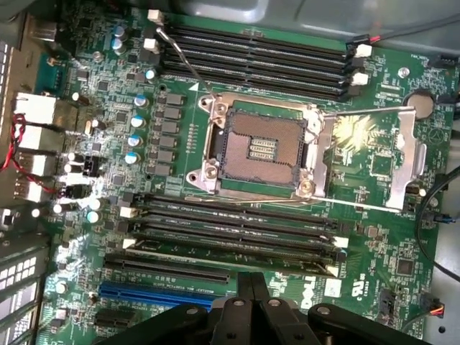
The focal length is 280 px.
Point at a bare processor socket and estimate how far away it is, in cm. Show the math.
Position in the image: (261, 148)
Endpoints: (224, 143), (301, 153)
Apparent size = √((301 - 224)² + (153 - 143)²) = 78 px
Real size ≈ 5.7 cm
Depth = focal length × real size / apparent size = 280 × 5.7 / 78 = 20.5 cm
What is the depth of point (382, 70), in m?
0.215
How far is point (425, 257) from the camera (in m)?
0.214
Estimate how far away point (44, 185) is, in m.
0.196
